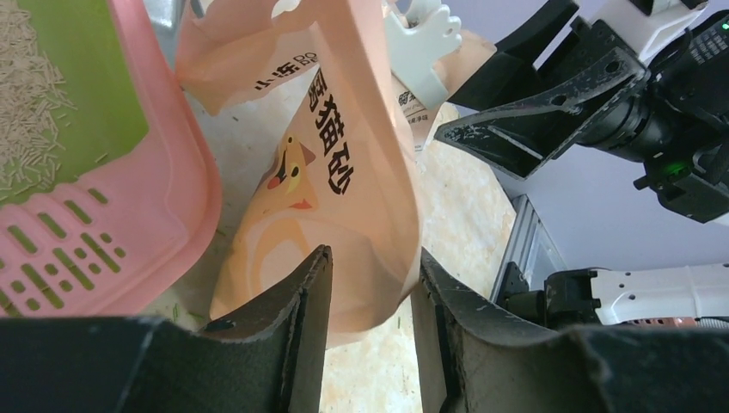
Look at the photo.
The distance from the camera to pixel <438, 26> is 8.1 inches.
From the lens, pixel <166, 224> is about 8.1 inches away.
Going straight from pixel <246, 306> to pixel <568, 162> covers 32.2 inches.
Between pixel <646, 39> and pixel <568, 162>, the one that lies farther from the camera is pixel <568, 162>.
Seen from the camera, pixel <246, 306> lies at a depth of 3.4 inches.
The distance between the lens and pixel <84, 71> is 10.2 inches.
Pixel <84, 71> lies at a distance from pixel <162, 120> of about 4.3 inches.
